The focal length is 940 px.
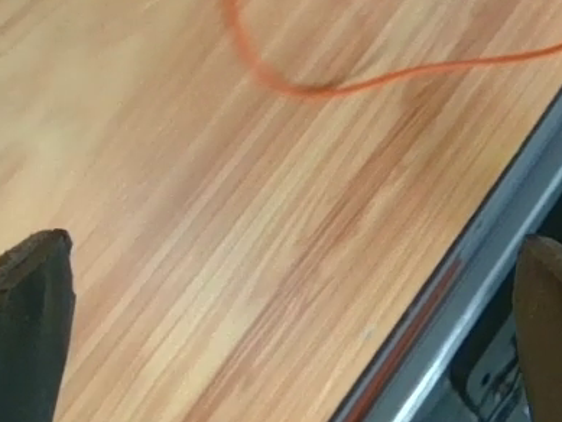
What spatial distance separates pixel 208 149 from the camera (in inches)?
9.14

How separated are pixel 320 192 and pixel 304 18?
56 mm

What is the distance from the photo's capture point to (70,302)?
0.148 meters

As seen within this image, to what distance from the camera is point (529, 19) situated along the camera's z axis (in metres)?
0.322

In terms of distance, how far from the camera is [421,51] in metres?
0.283

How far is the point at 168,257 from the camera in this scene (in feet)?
0.777

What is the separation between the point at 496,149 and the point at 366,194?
74 mm

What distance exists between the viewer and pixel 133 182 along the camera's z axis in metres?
0.219

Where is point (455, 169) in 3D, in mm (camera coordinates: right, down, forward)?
(61, -15, 324)

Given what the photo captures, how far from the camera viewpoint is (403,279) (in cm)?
32.7

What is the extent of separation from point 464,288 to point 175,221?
0.167m

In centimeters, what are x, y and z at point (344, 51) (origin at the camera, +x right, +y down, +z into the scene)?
(1.8, -4.4, 25.6)

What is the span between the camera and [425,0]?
0.274 metres

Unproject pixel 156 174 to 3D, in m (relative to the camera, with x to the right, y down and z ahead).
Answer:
(-0.029, -0.009, 0.223)

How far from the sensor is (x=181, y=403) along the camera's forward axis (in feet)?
0.863
